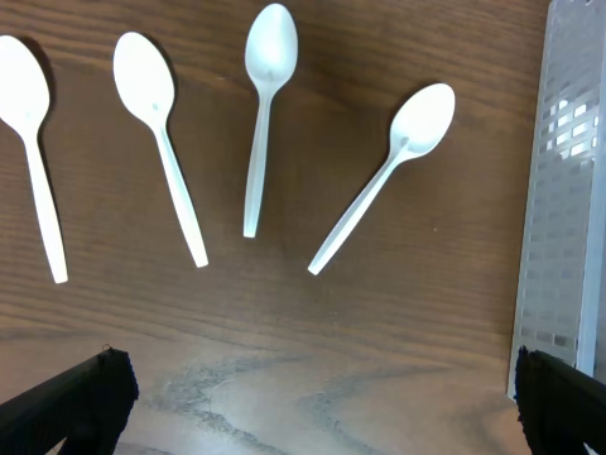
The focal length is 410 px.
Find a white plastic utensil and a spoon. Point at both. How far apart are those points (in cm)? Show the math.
White plastic utensil: at (18, 90), depth ≈ 27.8 cm
Spoon: at (422, 120), depth ≈ 30.4 cm
Gap across the image ≈ 28.3 cm
Depth gap = 30.4 - 27.8 = 2.6 cm
Distance = sqrt(gap across the image^2 + depth gap^2) = sqrt(28.3^2 + 2.6^2) = 28.4 cm
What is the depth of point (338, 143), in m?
0.305
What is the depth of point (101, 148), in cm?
28.7
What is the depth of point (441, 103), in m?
0.304
